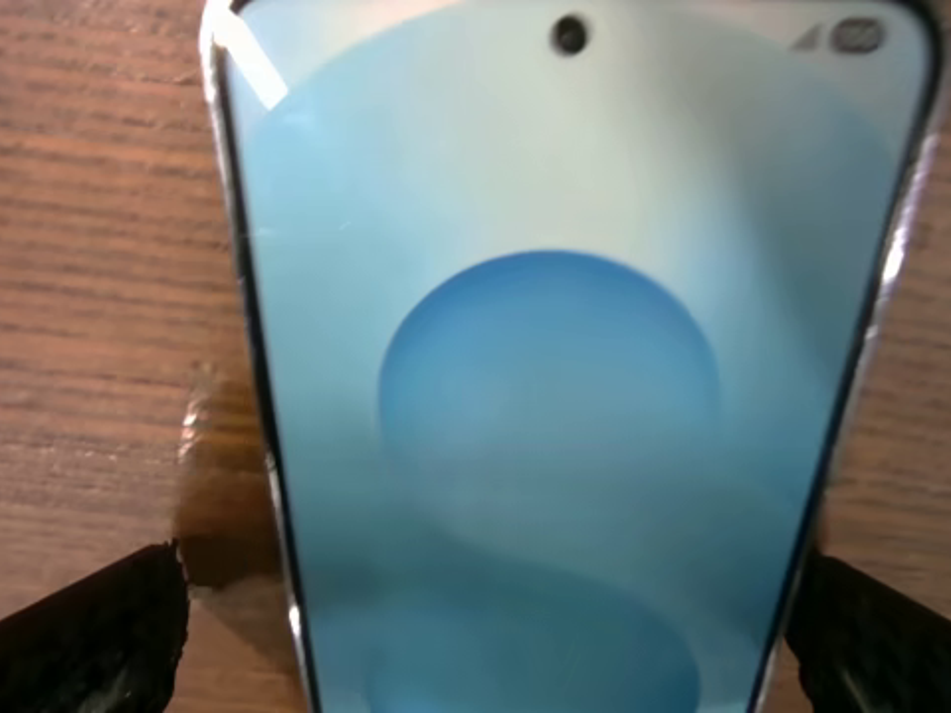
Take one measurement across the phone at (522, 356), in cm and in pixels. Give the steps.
Actual span ~ 7.2 cm
Edge pixels: (252, 356), (862, 356)
Apparent span = 862 - 252 = 610 px
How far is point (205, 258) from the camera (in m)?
0.079
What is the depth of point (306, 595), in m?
0.091
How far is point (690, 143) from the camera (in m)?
0.063
